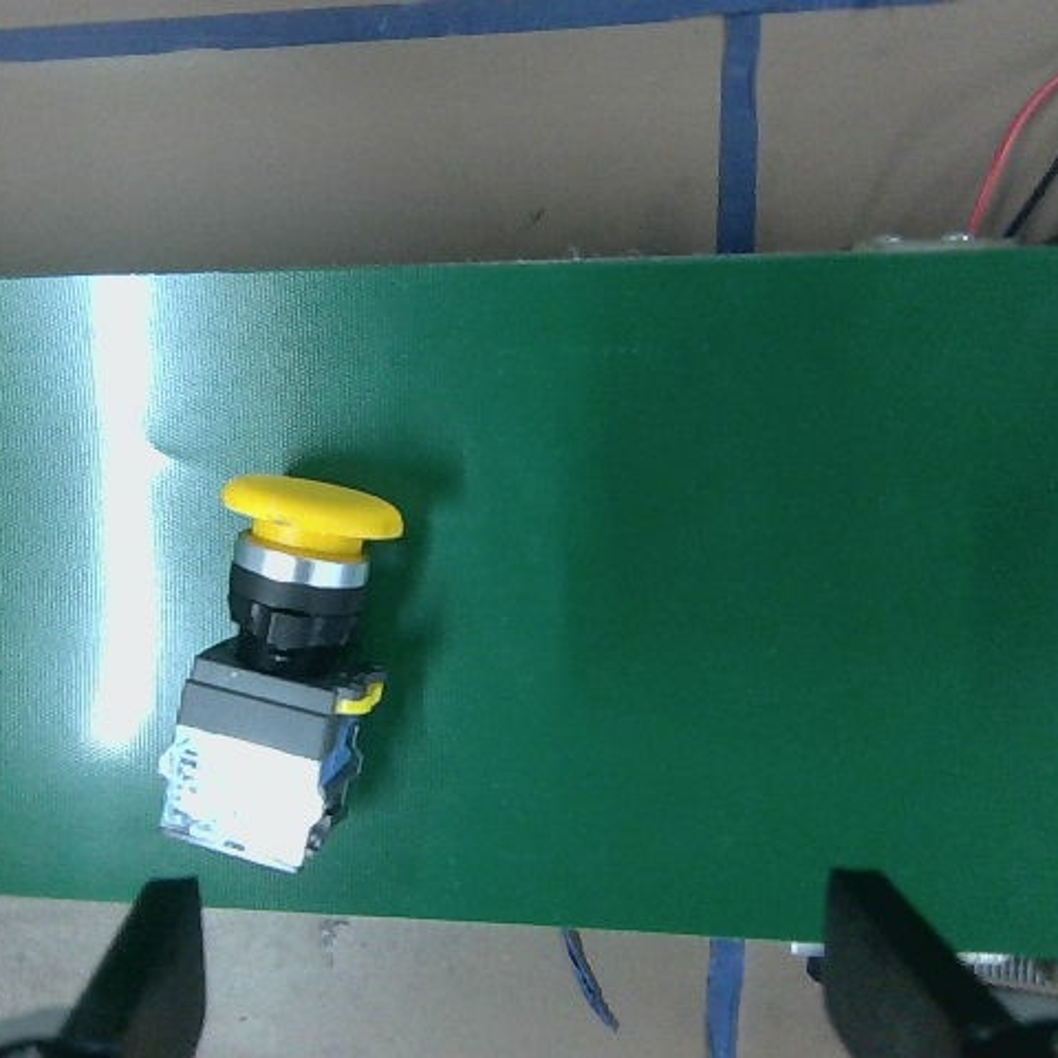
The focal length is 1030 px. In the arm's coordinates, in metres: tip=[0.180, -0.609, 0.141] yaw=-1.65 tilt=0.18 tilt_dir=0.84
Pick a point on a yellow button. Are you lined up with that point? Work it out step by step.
Yellow button: pixel (303, 516)
Going straight down, the gripper lands at: (532, 780)
Error right in the picture ≈ -0.044 m
Error up in the picture ≈ 0.061 m
Picture right, in the arm's axes = (cos(yaw), sin(yaw)) = (cos(-1.65), sin(-1.65)) = (-0.079, -0.997)
Picture up, in the arm's axes = (-sin(yaw), cos(yaw)) = (0.997, -0.079)
Move = error right × picture right + error up × picture up = -0.044 × (-0.079, -0.997) + 0.061 × (0.997, -0.079) = (0.064, 0.039) m
Goal = tip + move = (0.180, -0.609) + (0.064, 0.039) = (0.244, -0.570) m
Distance to move = √(0.064² + 0.039²) = 0.075 m
Lined up (within 0.02 m)? 0.075 ≥ 0.02, so no
